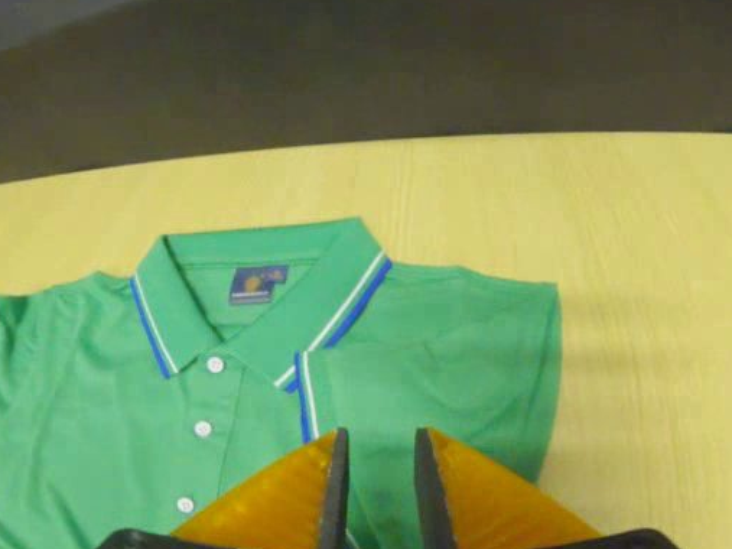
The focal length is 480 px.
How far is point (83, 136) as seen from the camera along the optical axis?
36.4cm

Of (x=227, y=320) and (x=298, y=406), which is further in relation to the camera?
(x=227, y=320)

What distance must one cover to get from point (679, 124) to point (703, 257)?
152mm

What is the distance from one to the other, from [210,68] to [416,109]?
0.526ft

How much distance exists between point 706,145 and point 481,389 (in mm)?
311

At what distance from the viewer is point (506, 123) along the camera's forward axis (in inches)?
12.92

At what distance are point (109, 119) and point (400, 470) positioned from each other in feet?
1.265

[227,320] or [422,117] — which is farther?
[422,117]

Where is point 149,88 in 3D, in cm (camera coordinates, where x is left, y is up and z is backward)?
(17.7, 16.5, -31.3)

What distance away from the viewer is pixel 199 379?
23.5cm

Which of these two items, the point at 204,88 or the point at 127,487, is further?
the point at 204,88

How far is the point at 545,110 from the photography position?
31.0 centimetres

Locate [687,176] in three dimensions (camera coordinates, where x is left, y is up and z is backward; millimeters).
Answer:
(-246, 79, -281)

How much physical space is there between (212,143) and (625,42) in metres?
0.343

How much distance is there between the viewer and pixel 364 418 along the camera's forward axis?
0.684 feet

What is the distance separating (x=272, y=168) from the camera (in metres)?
0.358

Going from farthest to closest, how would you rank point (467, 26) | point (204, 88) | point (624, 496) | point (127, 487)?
point (204, 88) → point (467, 26) → point (127, 487) → point (624, 496)

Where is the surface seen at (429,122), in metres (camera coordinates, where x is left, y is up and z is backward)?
(-0.049, 0.133, -0.335)

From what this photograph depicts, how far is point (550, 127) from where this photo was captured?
0.328 m

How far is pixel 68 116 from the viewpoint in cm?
33.9

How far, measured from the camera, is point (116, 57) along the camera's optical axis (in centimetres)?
28.2

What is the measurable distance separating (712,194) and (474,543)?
0.324 m

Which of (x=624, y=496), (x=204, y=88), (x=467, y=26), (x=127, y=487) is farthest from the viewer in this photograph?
(x=204, y=88)
